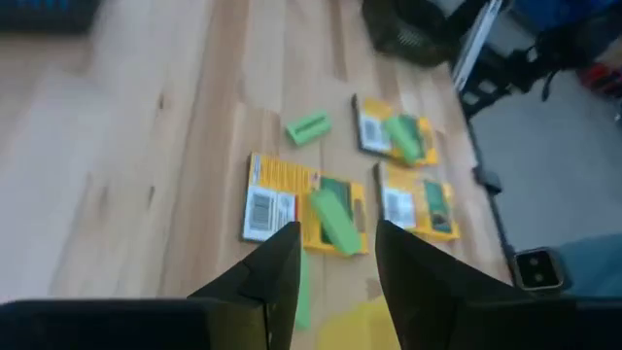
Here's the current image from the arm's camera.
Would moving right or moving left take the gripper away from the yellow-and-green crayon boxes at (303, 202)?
Right.
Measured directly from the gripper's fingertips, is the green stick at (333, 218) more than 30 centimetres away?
No.
